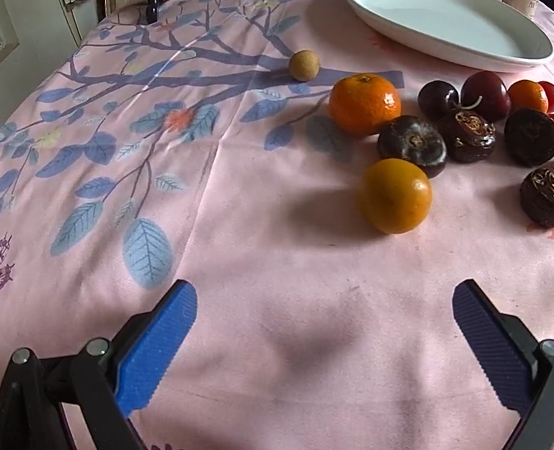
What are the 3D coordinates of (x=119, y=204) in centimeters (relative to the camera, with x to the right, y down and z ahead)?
(-9.9, -1.1, 18.0)

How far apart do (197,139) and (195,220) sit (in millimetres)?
64

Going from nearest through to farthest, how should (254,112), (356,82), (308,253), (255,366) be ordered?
(255,366) < (308,253) < (356,82) < (254,112)

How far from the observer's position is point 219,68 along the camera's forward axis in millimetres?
254

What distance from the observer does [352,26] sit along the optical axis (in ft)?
0.877

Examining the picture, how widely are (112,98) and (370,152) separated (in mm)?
239

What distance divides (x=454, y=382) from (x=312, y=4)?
0.391m

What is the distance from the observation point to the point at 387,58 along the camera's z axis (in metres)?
0.234

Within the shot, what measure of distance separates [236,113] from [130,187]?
8.9 cm

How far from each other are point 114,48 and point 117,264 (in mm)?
330

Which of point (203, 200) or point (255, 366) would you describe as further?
point (203, 200)

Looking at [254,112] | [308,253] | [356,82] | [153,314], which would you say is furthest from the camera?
[254,112]

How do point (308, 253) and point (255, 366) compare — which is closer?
point (255, 366)

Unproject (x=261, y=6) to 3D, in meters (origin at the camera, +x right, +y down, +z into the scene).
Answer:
(-0.028, -0.266, 0.323)

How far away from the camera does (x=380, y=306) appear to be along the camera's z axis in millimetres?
133

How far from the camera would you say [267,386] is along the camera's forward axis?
0.397 ft

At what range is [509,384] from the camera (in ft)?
0.198

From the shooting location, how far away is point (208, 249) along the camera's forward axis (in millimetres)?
158

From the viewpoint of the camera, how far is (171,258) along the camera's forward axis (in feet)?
0.515

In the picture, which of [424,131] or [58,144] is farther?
[58,144]

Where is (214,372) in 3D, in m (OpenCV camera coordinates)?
(-0.029, 0.065, 0.126)

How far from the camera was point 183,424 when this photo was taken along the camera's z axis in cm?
11.3

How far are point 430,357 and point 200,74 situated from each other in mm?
269
